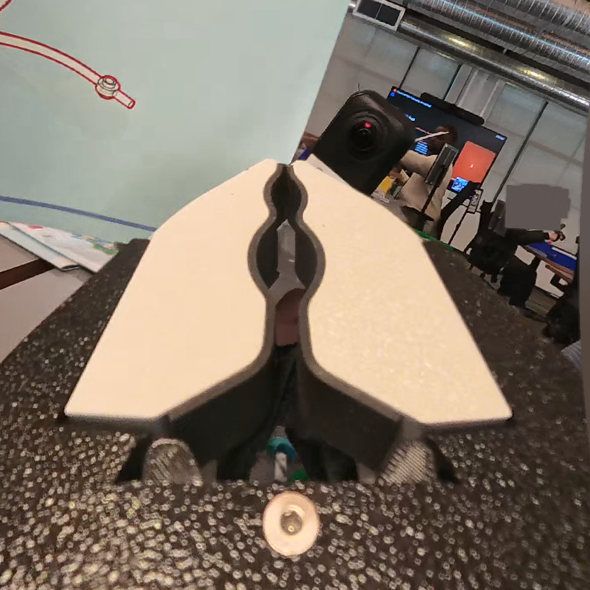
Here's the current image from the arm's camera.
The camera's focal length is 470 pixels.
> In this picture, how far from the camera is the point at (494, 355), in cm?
7.7
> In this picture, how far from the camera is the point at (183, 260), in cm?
9.0
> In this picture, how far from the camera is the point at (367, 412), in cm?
7.2
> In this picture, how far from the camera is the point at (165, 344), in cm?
7.6
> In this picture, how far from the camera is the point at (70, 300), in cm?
8.2
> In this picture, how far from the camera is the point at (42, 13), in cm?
9.9
